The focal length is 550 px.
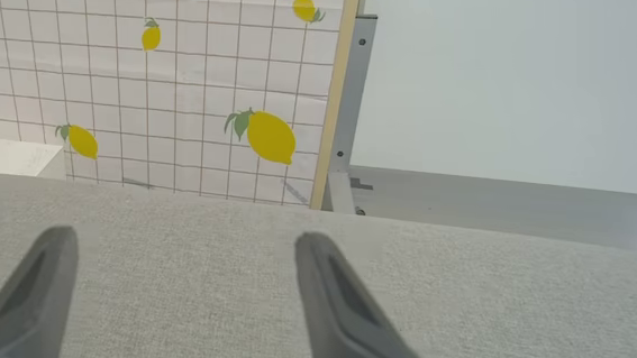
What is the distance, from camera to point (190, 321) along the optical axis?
30.5 cm

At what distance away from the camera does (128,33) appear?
84.0 centimetres

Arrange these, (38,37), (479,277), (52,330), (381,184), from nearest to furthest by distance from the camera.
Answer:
(52,330) → (479,277) → (38,37) → (381,184)

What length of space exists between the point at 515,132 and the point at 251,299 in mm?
896

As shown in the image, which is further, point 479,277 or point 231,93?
point 231,93

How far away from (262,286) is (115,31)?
644mm

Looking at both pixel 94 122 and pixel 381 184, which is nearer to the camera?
pixel 94 122

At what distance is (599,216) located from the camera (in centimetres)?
121.7

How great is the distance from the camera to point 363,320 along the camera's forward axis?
89 millimetres

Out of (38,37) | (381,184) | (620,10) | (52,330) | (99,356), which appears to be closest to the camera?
(52,330)

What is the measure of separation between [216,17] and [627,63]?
27.14 inches

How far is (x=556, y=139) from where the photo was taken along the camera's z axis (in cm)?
113.7

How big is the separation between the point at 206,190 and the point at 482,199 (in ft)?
1.80

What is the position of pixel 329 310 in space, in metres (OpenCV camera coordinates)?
(0.002, 0.021, 0.091)

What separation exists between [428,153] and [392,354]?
3.553 feet

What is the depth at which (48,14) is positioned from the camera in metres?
0.82

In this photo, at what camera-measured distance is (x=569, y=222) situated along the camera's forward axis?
122.3 cm

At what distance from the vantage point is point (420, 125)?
3.668ft

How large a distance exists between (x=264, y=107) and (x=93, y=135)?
0.30 metres

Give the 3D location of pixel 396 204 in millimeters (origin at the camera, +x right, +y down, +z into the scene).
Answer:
(149, 53, 1196)

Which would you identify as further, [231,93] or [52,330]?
[231,93]

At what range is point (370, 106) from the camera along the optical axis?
1.10m

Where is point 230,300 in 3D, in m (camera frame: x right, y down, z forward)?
(-0.051, 0.072, 0.328)
